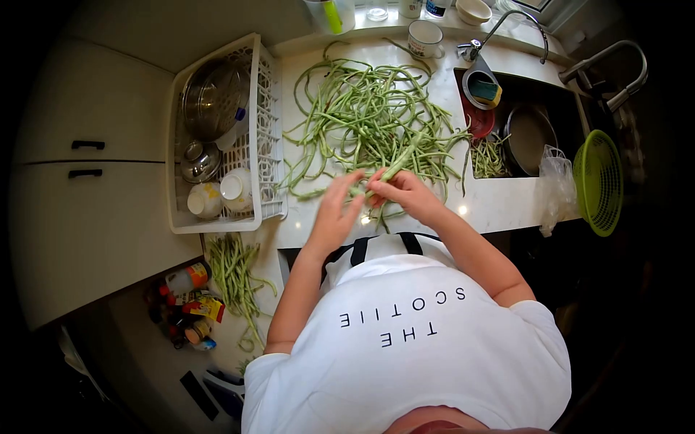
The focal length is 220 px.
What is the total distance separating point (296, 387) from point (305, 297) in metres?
0.17

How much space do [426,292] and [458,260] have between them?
6.03 inches

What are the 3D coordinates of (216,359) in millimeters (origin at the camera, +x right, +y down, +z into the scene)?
(-634, 704, 748)

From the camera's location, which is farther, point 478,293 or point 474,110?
point 474,110

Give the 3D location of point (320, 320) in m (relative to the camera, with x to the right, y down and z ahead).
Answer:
(-0.034, 0.132, 0.250)

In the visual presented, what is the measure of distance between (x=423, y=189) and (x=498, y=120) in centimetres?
69.5

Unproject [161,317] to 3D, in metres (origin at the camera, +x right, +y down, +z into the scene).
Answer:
(-0.712, 0.398, 0.545)

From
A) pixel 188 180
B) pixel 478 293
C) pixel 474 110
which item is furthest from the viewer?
pixel 474 110

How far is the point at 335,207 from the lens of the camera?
1.158 feet

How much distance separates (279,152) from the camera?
0.57 metres

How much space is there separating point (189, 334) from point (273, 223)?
0.64 meters

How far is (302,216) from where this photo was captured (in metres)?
0.59

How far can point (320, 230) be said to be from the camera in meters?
0.36

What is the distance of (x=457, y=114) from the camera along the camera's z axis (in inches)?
19.58

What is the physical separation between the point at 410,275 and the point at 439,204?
0.14 metres

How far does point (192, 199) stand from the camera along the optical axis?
495 mm

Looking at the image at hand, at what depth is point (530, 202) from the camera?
0.48m

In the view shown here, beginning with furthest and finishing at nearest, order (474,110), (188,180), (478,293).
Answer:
(474,110)
(188,180)
(478,293)

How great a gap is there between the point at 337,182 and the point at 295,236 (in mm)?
290

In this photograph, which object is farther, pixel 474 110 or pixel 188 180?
pixel 474 110

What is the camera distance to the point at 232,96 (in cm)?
49.7

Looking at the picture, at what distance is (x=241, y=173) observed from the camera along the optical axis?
1.609ft
